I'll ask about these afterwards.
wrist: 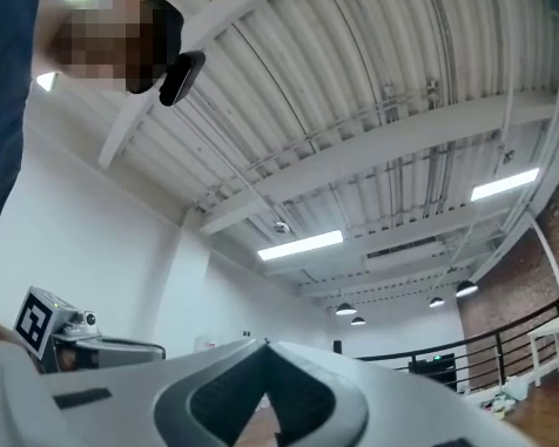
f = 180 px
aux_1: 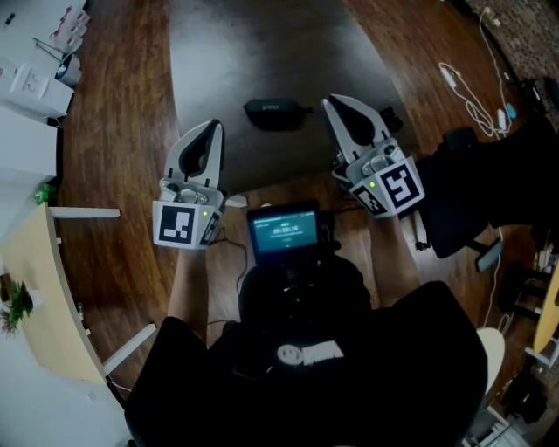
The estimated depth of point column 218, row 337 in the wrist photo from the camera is 2.20 m.
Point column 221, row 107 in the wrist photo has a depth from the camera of 1.56 m.
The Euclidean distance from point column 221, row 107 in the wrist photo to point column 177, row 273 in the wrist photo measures 1.97 m.
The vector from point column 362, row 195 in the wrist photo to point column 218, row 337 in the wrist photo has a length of 2.96 m.
